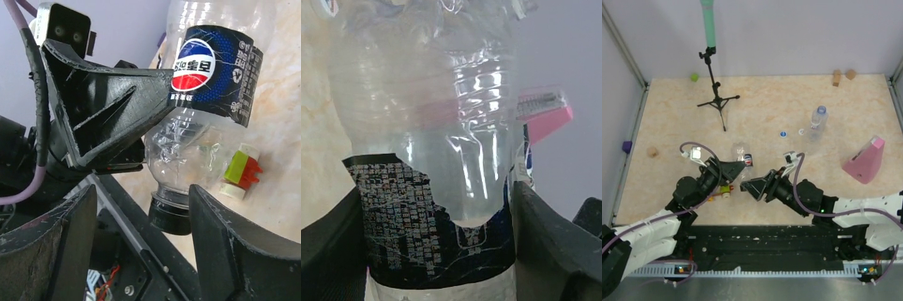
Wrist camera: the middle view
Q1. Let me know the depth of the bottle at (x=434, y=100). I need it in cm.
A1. 11.3cm

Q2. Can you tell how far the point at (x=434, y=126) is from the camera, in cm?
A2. 11.4cm

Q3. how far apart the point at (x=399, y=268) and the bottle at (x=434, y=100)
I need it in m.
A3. 0.049m

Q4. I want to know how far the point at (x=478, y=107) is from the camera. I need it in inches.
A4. 4.6in

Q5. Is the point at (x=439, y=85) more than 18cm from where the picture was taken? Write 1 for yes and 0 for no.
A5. 0

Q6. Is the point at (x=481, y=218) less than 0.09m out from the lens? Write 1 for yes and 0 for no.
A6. 0

